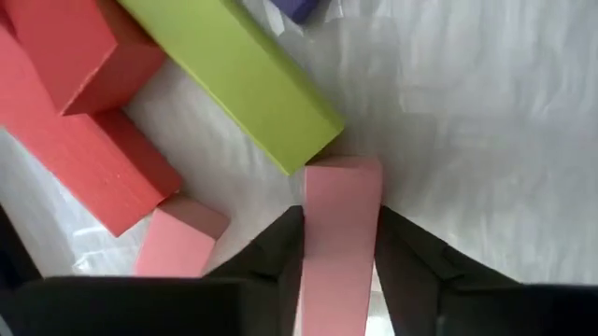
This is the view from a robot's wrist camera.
From the spot at pixel (407, 251), how far is the lime block at (234, 76)? Reply in plain English. It may not be in the frame, in which case answer can't see it.
~0.066 meters

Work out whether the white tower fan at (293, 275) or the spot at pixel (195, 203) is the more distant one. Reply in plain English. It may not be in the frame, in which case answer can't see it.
can't see it

The pink block at (338, 232) to the spot at pixel (235, 80), how far? Reply in plain English. It may not be in the frame, in which case answer can't see it.
0.056 meters or so.

